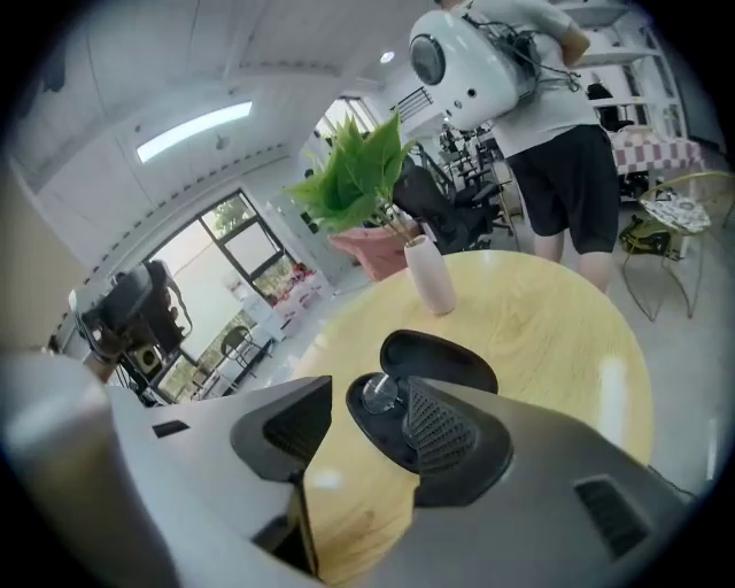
Range to the lid near (442, 360)? Answer in a sentence. It's about 0.19 m away.
What depth does the camera see pixel (278, 148) at? Tell me briefly. 2.64 m.
How far into the scene is pixel (229, 249), counting from the camera? Tell me briefly. Around 2.53 m.
I want to know how far pixel (261, 327) is from the camera. Tell me briefly. 2.53 m.
Give the depth of pixel (490, 257) relative to the camera. Tell me briefly. Estimated at 0.31 m.
